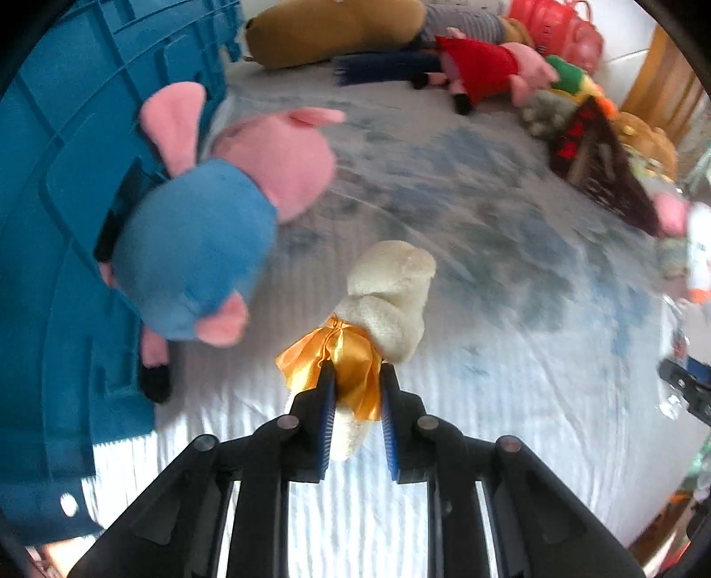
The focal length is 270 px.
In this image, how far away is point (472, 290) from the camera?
0.605ft

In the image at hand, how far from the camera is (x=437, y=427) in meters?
0.075

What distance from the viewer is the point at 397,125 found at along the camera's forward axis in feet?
0.823

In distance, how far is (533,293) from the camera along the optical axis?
183 millimetres

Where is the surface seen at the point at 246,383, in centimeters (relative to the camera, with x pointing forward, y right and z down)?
(16.3, -7.1, 5.5)

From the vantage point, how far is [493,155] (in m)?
0.238

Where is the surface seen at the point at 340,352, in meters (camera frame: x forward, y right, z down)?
(0.115, -0.006, 0.022)

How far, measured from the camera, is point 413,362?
0.168 meters

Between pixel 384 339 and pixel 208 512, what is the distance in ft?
0.295

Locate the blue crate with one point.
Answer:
(49, 187)

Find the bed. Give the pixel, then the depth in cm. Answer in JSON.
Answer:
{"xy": [511, 369], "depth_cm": 16.4}

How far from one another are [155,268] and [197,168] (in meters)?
0.063

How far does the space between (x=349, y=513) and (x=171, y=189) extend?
215 millimetres

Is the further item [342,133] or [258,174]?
[342,133]

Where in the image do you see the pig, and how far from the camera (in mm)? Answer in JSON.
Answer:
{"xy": [209, 249], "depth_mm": 117}

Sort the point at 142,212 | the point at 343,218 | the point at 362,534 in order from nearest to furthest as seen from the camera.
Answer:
1. the point at 142,212
2. the point at 362,534
3. the point at 343,218

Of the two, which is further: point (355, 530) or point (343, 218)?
point (343, 218)

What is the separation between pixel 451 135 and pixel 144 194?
0.287 meters

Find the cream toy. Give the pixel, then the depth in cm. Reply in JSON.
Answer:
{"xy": [388, 297], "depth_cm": 11.8}

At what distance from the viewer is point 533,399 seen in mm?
155

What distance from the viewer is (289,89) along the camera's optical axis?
29.0 cm
